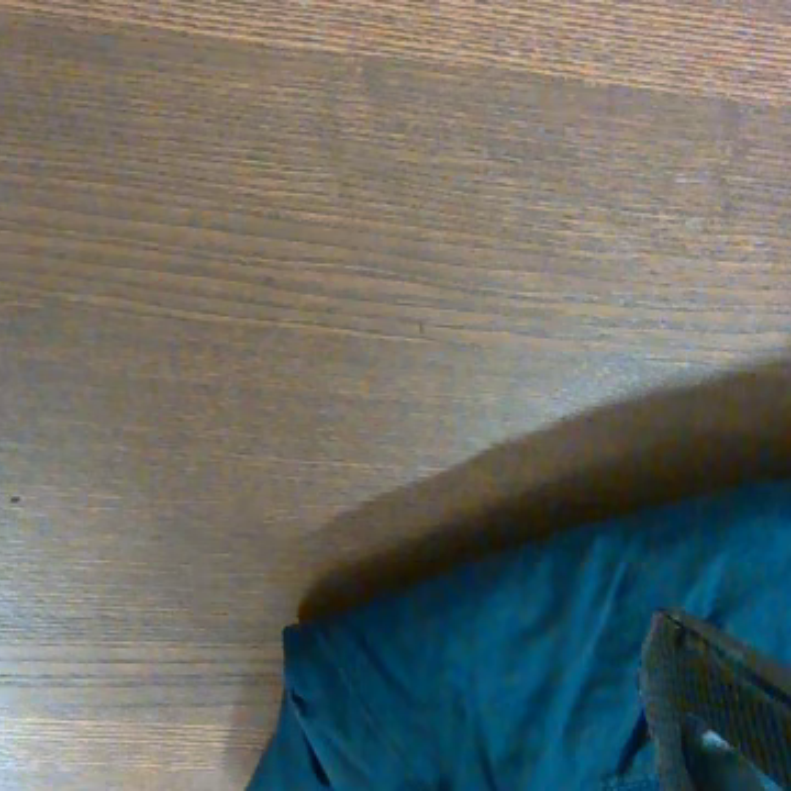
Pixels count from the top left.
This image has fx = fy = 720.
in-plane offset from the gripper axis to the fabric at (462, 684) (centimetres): right by 6.3, then down by 15.0
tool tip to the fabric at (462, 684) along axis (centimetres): 12.9
